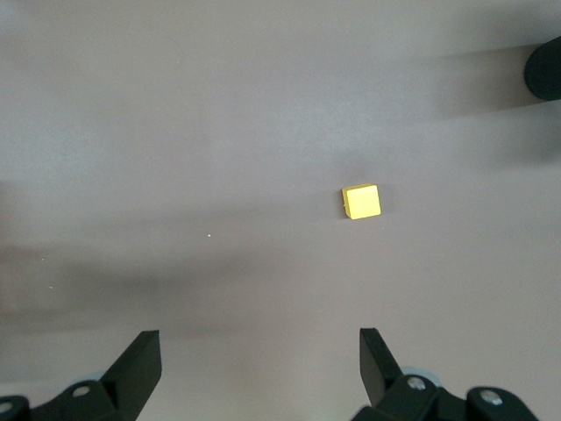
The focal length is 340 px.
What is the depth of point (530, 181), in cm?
58.3
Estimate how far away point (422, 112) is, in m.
0.570
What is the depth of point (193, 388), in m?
0.646
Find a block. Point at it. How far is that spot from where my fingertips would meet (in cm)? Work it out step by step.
Where the fingertips would meet: at (260, 335), depth ≈ 16.4 cm
Block: at (361, 202), depth ≈ 54.5 cm
Ahead = object depth − fingertip depth = 54.5 − 16.4 = 38.1 cm
Right of the fingertips ≈ 13.7 cm
Down from the fingertips ≈ -7.5 cm
Distance = √(ahead² + right² + down²) = √(38.1² + 13.7² + (-7.5)²) = 41.2 cm
